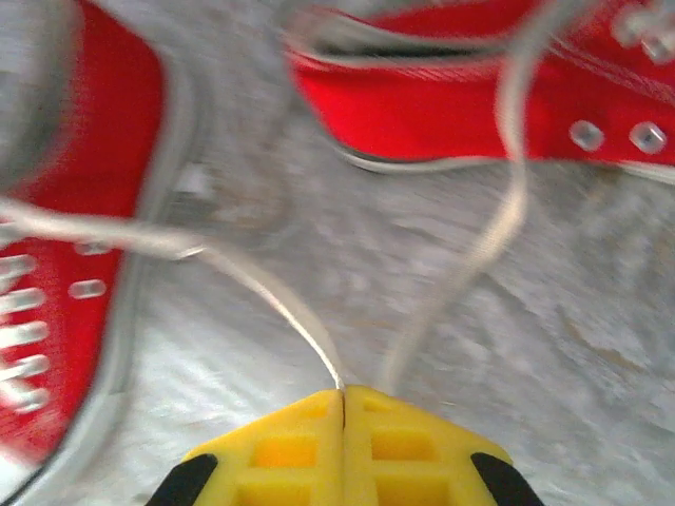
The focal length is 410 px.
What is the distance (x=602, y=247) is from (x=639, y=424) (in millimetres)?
73

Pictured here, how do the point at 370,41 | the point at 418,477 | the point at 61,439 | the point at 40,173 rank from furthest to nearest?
the point at 61,439
the point at 40,173
the point at 370,41
the point at 418,477

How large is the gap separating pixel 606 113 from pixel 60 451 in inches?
10.51

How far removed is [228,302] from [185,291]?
0.026 meters

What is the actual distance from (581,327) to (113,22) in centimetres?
23.6

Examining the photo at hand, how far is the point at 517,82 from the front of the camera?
125mm

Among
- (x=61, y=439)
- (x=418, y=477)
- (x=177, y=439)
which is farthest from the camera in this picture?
(x=177, y=439)

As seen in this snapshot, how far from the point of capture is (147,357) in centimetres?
22.0

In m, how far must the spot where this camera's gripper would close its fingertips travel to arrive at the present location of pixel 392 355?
0.100

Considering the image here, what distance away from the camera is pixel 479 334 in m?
0.182

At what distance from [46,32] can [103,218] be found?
0.512 ft

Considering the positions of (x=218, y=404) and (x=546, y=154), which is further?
(x=218, y=404)

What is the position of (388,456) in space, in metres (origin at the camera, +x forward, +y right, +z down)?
(0.074, 0.009, 0.037)

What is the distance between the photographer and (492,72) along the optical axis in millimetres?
131

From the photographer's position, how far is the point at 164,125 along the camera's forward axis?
192 mm

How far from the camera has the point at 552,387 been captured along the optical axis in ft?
0.571

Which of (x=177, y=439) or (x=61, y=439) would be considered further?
(x=177, y=439)

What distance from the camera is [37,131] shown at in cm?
24.6

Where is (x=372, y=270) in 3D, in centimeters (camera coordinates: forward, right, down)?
(19.5, 1.6, 0.8)

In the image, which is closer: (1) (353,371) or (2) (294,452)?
(2) (294,452)

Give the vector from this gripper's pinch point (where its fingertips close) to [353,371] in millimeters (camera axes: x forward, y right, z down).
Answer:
(101, 6, 20)

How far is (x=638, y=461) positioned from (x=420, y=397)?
8.9 centimetres

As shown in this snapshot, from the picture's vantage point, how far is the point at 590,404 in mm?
170

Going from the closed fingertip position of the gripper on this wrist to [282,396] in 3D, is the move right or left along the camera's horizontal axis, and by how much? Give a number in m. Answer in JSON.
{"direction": "left", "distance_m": 0.029}

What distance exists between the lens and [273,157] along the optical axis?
0.210 metres

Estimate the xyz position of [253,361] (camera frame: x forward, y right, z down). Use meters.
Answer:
(0.206, -0.043, 0.054)

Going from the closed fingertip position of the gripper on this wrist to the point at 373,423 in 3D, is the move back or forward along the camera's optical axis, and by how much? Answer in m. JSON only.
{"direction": "back", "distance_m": 0.019}
